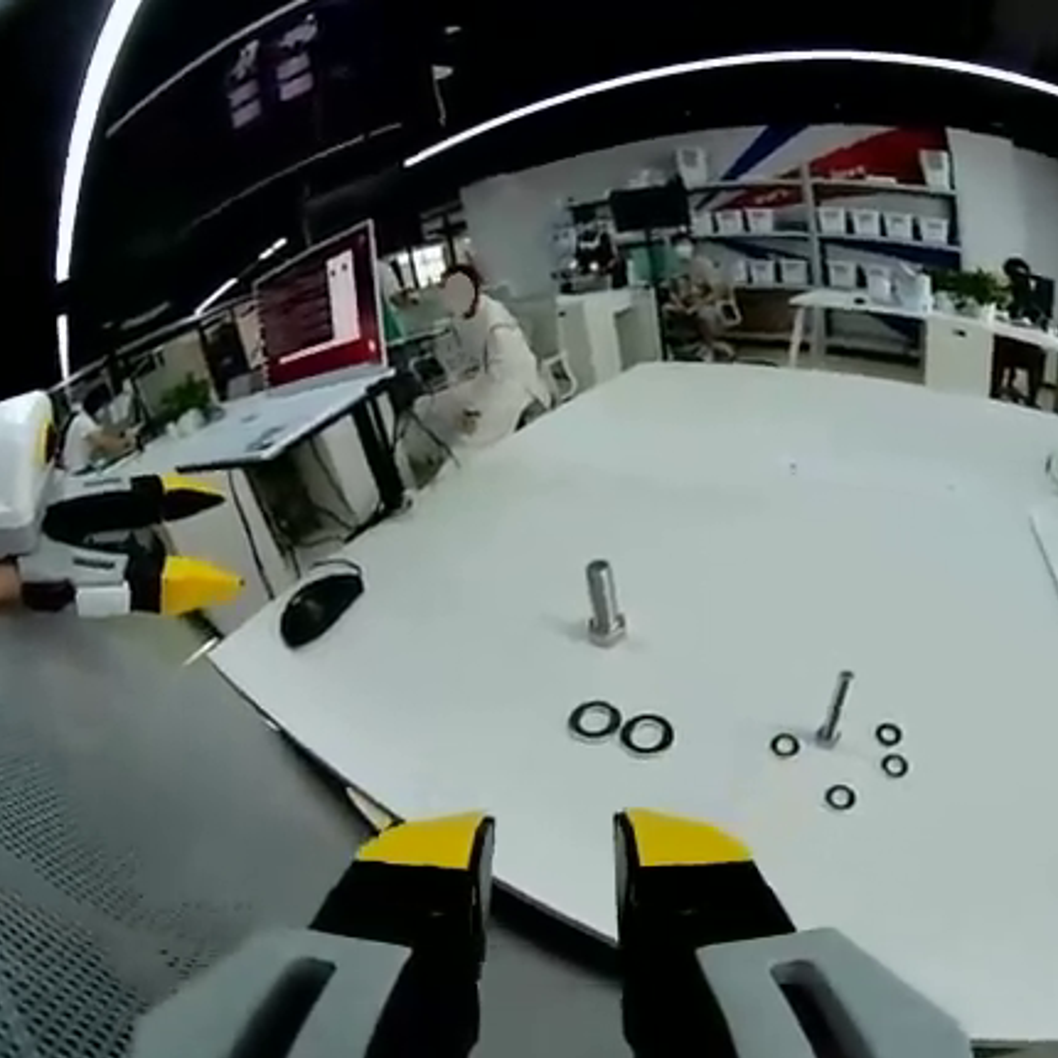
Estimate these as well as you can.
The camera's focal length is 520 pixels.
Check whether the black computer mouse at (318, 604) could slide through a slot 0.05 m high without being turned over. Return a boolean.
True
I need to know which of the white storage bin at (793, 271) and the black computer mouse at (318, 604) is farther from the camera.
The white storage bin
